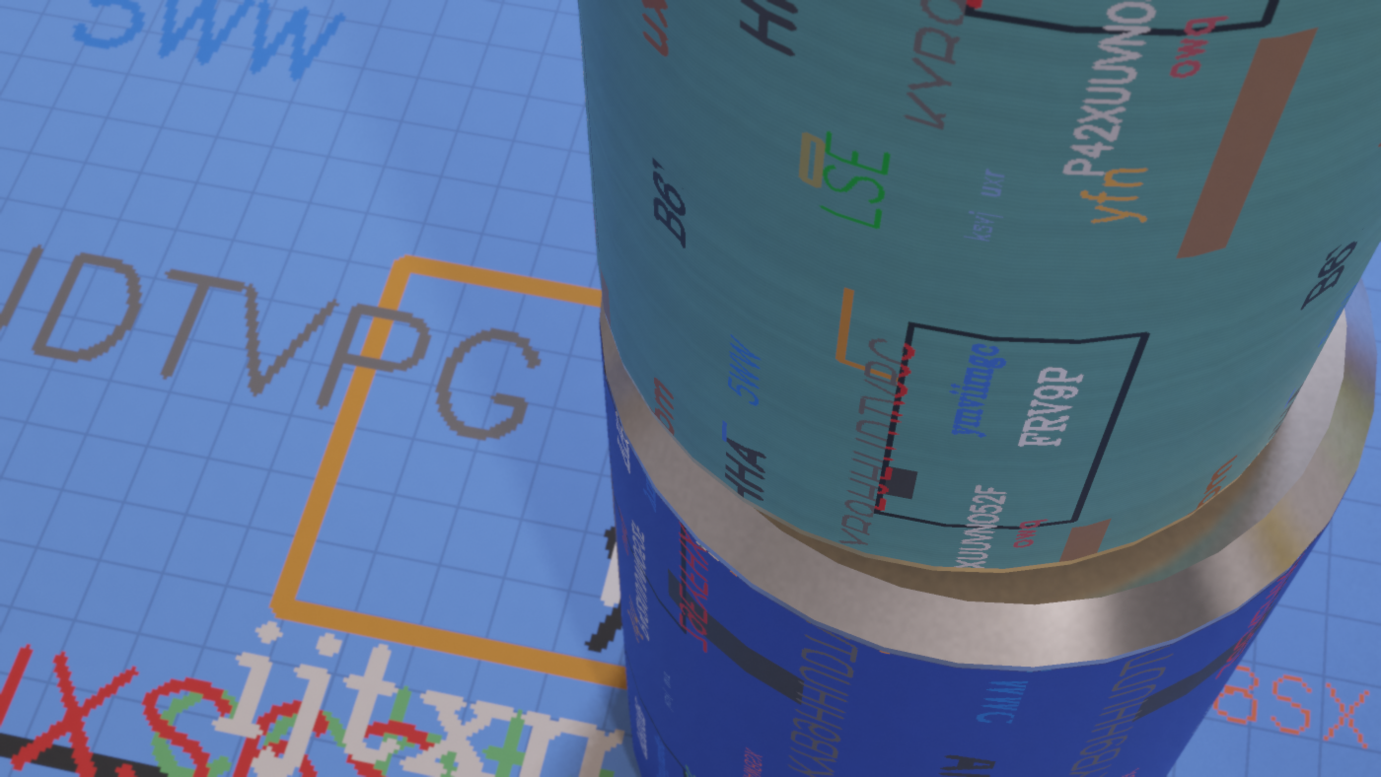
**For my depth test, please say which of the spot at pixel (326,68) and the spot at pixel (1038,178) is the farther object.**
The spot at pixel (326,68)

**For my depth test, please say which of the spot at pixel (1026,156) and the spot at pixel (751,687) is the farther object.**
The spot at pixel (751,687)

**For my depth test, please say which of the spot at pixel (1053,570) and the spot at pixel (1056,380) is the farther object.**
The spot at pixel (1053,570)

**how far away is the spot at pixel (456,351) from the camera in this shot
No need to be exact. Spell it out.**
Thirty centimetres

